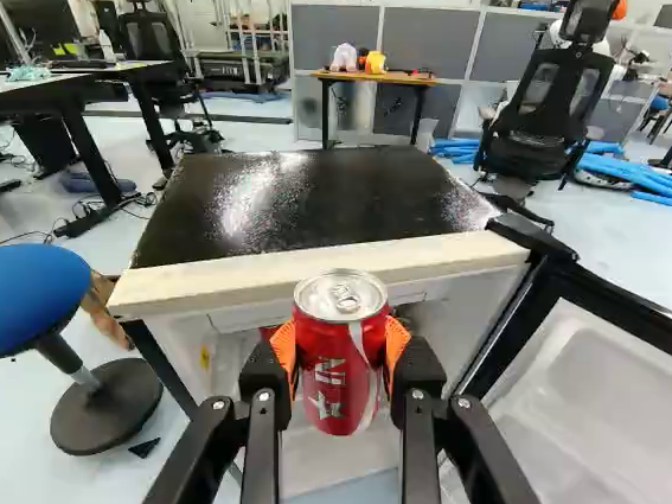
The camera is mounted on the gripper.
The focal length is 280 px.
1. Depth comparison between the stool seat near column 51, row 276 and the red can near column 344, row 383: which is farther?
The stool seat is further.
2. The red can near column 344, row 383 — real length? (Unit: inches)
Roughly 4.5 in.
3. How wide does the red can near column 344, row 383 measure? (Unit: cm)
I'd put it at 4.5 cm.
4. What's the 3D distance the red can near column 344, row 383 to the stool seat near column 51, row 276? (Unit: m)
About 0.724 m.
